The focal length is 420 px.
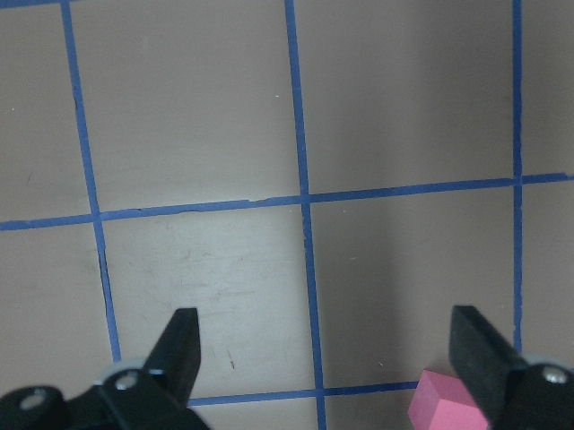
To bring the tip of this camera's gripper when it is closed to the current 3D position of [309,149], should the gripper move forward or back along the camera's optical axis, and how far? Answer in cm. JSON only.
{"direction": "forward", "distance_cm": 30.7}

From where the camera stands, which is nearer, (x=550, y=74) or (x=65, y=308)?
(x=550, y=74)

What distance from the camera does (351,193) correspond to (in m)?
0.473

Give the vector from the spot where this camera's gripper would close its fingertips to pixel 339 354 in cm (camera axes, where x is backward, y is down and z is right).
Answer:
(-34.1, 12.9, 4.2)

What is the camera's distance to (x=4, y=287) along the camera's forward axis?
19.26 inches

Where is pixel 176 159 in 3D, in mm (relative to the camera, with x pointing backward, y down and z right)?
(-468, -61, -132)

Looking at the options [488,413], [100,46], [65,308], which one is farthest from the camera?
[65,308]

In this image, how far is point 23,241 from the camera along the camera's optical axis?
48.2 cm

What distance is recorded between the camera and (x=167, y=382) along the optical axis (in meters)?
0.110

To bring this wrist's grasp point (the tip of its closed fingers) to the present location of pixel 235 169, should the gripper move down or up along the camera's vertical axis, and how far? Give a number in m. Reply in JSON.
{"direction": "up", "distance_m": 0.088}

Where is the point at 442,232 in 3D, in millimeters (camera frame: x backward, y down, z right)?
(-479, 21, 169)

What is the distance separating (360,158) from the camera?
467 millimetres

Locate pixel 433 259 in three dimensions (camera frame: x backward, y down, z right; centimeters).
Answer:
(-48.3, 5.3, 16.0)

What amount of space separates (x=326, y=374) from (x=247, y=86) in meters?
0.346

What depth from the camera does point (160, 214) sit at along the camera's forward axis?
47.7 centimetres

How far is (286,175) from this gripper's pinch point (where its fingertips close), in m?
0.322

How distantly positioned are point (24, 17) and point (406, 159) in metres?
0.441

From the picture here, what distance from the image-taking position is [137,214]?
1.565 feet

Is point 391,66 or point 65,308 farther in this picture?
point 65,308

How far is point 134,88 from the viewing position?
457 millimetres

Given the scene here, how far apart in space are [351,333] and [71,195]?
1.178 ft

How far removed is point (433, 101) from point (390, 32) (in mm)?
87

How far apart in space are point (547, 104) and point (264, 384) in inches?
17.93

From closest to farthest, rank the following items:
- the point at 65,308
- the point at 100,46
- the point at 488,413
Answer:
the point at 488,413 → the point at 100,46 → the point at 65,308

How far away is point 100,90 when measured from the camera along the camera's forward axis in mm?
458

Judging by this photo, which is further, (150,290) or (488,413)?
(150,290)

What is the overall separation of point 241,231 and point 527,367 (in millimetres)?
392
